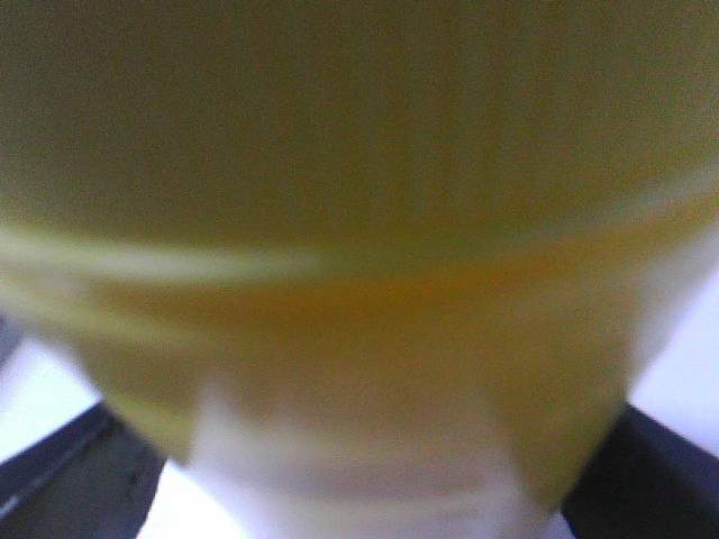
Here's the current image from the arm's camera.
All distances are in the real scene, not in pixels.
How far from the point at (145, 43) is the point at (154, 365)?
roughly 0.077 m
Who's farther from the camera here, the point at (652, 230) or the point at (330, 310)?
I think the point at (652, 230).
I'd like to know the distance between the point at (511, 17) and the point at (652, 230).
0.081 m or so.
